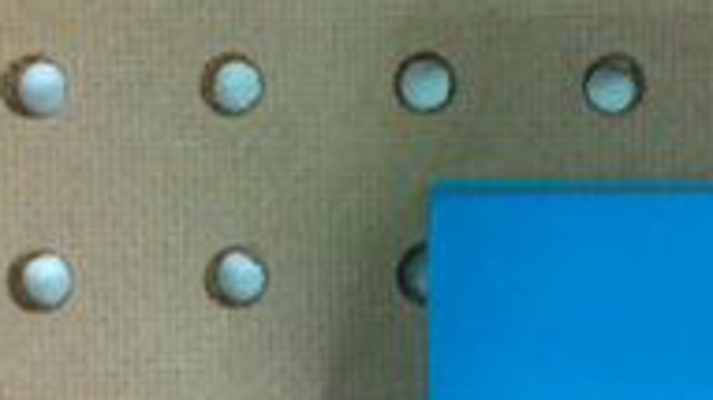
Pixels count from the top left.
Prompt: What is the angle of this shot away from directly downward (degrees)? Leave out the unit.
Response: 5

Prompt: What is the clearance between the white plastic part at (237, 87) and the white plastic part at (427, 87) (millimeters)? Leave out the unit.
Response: 19

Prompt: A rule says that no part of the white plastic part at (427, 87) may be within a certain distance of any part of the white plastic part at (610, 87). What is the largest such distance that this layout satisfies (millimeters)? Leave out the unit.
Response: 19

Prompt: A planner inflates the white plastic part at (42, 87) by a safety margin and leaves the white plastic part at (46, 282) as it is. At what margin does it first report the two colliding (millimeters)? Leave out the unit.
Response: 19

